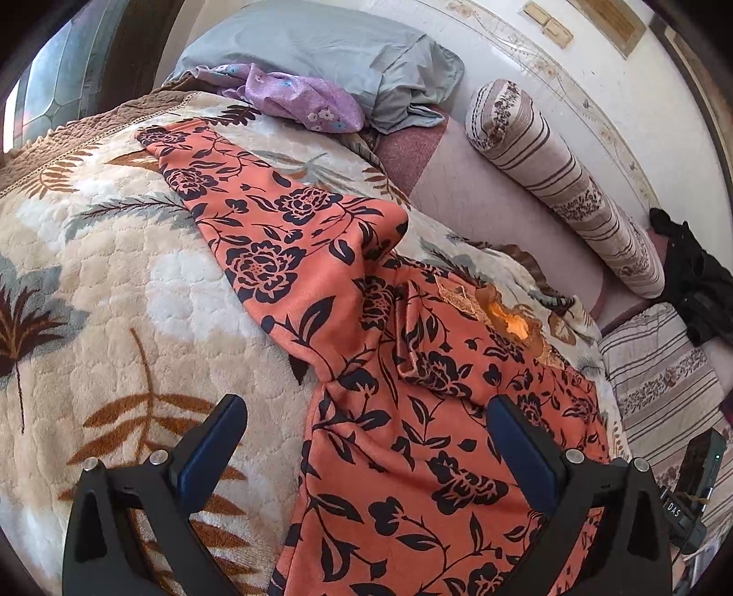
**Would the purple floral cloth located at (303, 96) be farther from the viewpoint than the striped bolster located at (563, 184)?**
no

**Q: distance between the spot at (245, 276) and the purple floral cloth located at (303, 96)? Report lengths in metres. Round it.**
0.35m

**Given the spot at (254, 297) and the spot at (212, 531), return the one farther from the camera.**
the spot at (254, 297)

**Estimate the camera's range to the spot at (245, 276). Report lengths in metres. Round it.**
0.18m

**Report the point-to-point distance between the spot at (510, 310) and the striped bolster located at (563, 184). Report lengths in metres. Round it.**
0.30m

